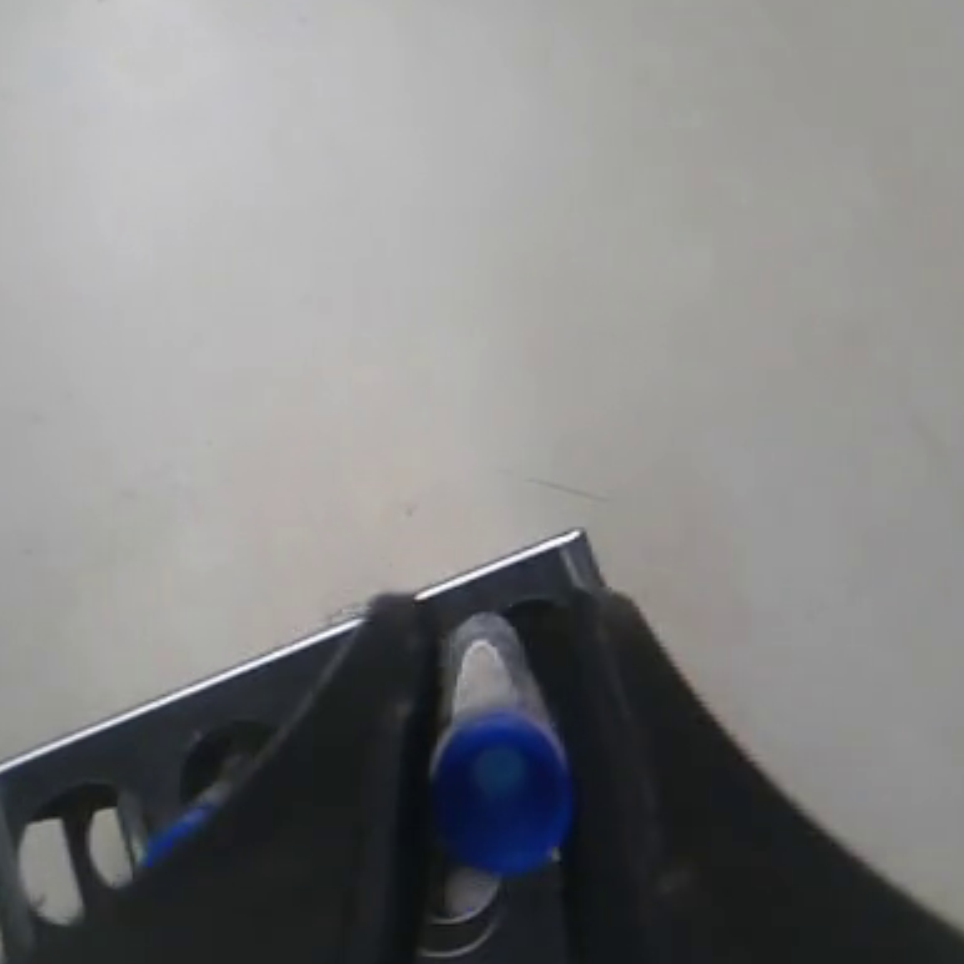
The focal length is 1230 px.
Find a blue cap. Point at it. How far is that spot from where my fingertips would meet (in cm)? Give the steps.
Where the fingertips would meet: pixel (502, 682), depth ≈ 12.0 cm
Blue cap: pixel (503, 787), depth ≈ 9.7 cm
Ahead = object depth − fingertip depth = 9.7 − 12.0 = -2.3 cm
Right of the fingertips ≈ 0.0 cm
Down from the fingertips ≈ 0.2 cm
Distance = √(ahead² + right² + down²) = √((-2.3)² + 0.0² + 0.2²) = 2.3 cm
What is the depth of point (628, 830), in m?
0.079
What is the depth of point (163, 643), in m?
0.295
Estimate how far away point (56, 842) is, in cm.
20.4
